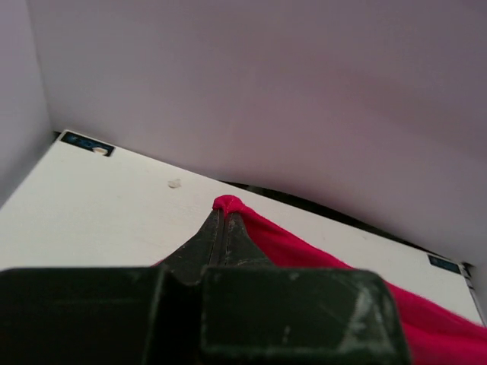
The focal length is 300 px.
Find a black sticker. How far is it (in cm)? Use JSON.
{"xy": [87, 144], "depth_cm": 66.0}
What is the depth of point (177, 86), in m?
0.569
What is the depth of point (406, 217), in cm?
77.7
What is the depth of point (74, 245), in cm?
52.1
